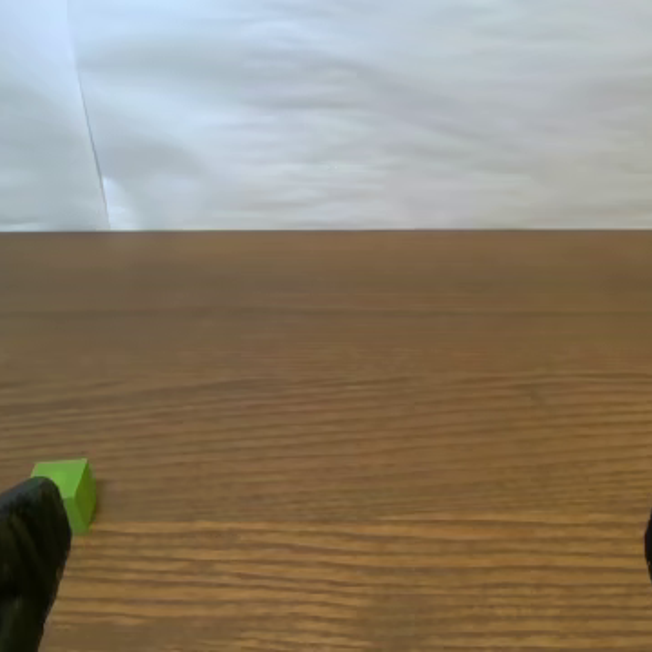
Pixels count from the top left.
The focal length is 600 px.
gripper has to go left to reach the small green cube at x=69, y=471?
yep
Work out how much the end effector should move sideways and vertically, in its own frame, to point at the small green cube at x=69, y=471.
Go 14.8 cm left and 13.2 cm down.
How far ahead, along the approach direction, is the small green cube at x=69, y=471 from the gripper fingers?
Looks like 15.6 cm.
